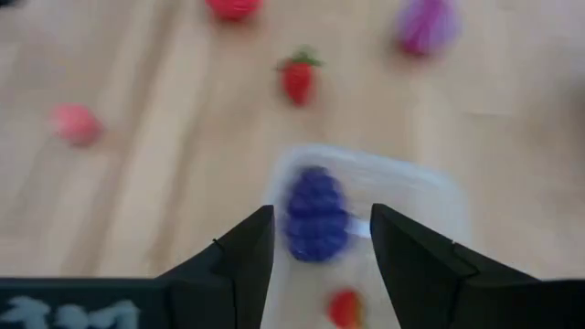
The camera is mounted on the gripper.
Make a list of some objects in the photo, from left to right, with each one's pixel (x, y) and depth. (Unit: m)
pink ball: [75, 123]; 0.228 m
red toy strawberry: [297, 71]; 0.243 m
clear plastic container: [299, 294]; 0.206 m
purple toy grapes: [316, 223]; 0.179 m
red toy fruit: [345, 309]; 0.192 m
pink ball: [425, 26]; 0.255 m

